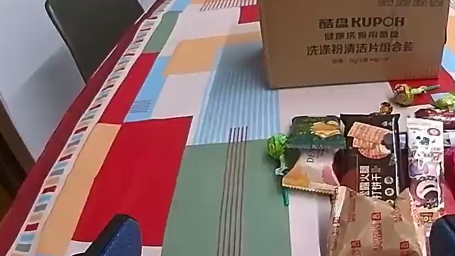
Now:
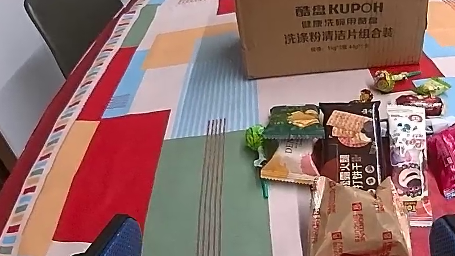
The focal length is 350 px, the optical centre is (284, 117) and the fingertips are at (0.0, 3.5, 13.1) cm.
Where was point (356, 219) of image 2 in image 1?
[375, 227]
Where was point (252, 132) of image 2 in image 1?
[274, 141]
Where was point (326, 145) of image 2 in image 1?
[347, 156]
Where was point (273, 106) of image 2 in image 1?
[295, 116]
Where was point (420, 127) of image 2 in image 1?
[437, 141]
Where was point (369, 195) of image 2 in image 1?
[388, 205]
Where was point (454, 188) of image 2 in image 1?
out of view
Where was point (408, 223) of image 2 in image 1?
[424, 234]
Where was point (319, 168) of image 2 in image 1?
[340, 177]
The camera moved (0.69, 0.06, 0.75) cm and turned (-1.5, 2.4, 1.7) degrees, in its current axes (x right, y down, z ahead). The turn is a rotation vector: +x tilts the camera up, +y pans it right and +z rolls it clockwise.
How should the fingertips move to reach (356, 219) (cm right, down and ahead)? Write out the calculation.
Same point in image 1: (375, 227)
Lens distortion: small
With the camera's turn undone = (375, 227) rotated by (1.5, -2.4, -1.7) degrees = (362, 213)
Shift in x = 362 - 356 = 6 px, too small to triangulate
Depth: about 23.2 cm
Right of the camera: about 5.0 cm
Down from the camera: about 7.0 cm
From the fingertips = (right, down, depth) - fingertips = (5.0, 7.0, 23.2) - (0.0, 3.5, 13.1) = (5.0, 3.5, 10.1) cm
If I closed now, would that point be between the fingertips? no
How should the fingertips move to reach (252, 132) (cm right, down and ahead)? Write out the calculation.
Same point in image 1: (274, 141)
Lens distortion: small
With the camera's turn undone = (274, 141) rotated by (1.5, -2.4, -1.7) degrees = (260, 132)
Shift in x = 260 - 252 = 8 px, too small to triangulate
Depth: about 33.3 cm
Right of the camera = (x - centre x) * depth / focal length = (252 - 284) * 33.3 / 350 = -3.0 cm
Down from the camera = (y - centre y) * depth / focal length = (132 - 117) * 33.3 / 350 = 1.4 cm
From the fingertips = (right, down, depth) - fingertips = (-3.0, 1.4, 33.3) - (0.0, 3.5, 13.1) = (-3.0, -2.1, 20.2) cm
If I closed now, would that point be between the fingertips? no
